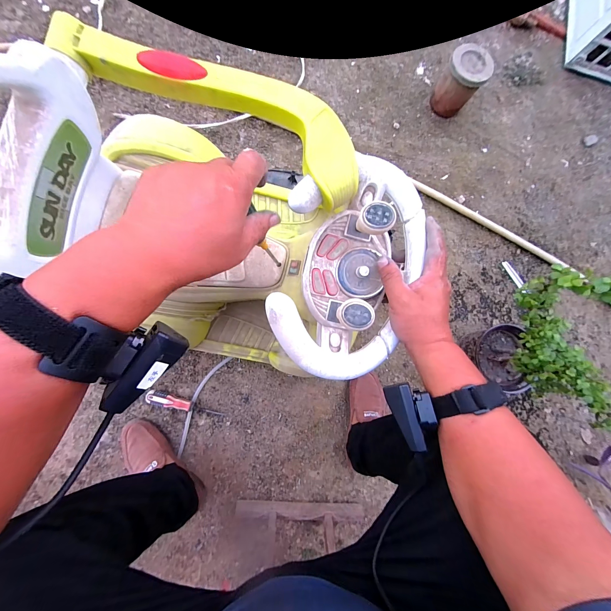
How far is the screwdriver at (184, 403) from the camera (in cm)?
67.6
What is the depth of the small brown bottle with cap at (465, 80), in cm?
80.9
